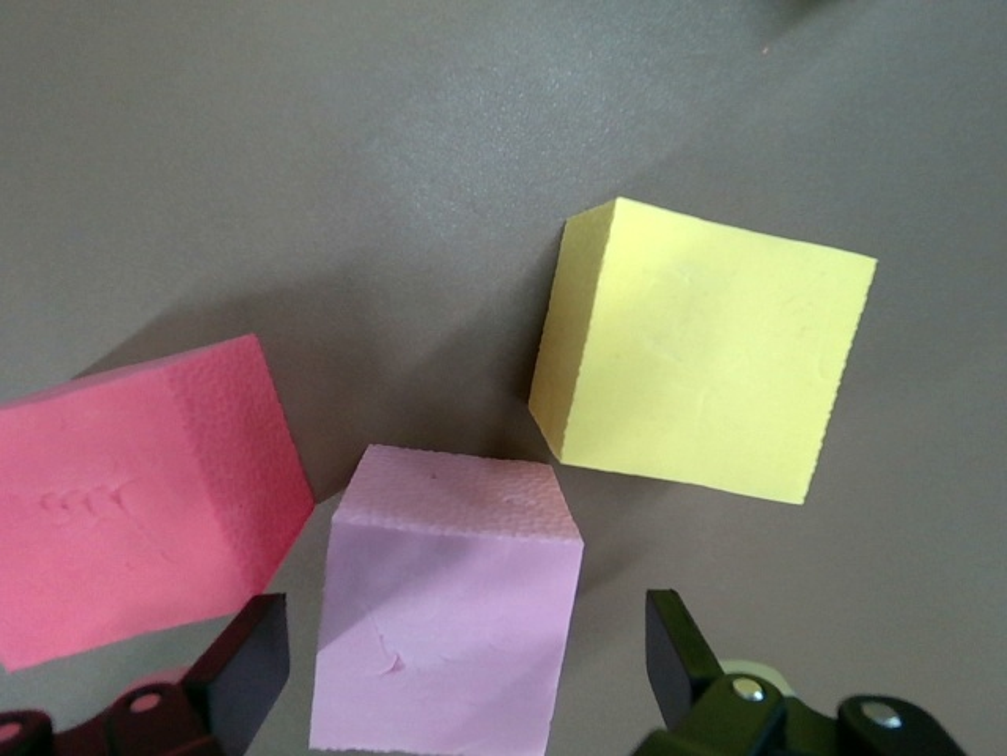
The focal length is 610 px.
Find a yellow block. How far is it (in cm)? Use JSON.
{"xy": [702, 353], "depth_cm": 13.8}
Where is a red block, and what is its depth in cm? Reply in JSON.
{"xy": [134, 503], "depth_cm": 13.6}
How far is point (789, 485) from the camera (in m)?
0.15
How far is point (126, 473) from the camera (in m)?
0.14
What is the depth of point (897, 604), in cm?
22.2
